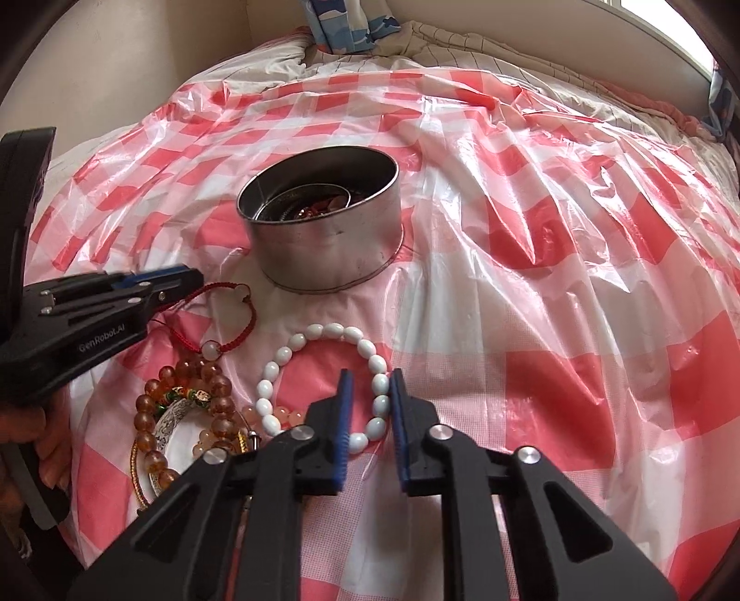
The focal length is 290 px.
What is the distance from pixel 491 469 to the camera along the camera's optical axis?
6.5cm

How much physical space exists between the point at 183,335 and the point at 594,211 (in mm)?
283

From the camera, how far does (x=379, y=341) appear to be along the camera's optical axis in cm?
13.1

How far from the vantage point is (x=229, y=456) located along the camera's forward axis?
6.5 cm

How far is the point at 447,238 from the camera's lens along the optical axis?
15.4 centimetres

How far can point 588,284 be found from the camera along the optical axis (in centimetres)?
11.3

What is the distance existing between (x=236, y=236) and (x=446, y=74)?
0.454 meters

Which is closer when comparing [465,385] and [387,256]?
[465,385]

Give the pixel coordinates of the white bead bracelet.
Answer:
[333,333]

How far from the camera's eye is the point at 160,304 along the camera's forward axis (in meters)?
0.125

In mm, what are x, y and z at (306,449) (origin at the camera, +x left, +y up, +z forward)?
(18, -40, 72)

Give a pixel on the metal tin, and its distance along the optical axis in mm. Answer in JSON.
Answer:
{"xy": [324, 250], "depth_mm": 135}

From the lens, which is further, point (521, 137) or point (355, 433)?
point (521, 137)

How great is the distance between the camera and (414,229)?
0.171 m

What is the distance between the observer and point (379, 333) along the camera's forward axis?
0.441ft

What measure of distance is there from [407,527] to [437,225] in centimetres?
15.4

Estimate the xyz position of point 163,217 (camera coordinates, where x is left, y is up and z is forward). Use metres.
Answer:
(0.207, 0.092, 0.218)

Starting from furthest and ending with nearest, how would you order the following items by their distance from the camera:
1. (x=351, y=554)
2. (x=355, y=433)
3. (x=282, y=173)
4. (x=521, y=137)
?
1. (x=521, y=137)
2. (x=282, y=173)
3. (x=355, y=433)
4. (x=351, y=554)

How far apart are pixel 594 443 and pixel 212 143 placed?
56.0cm
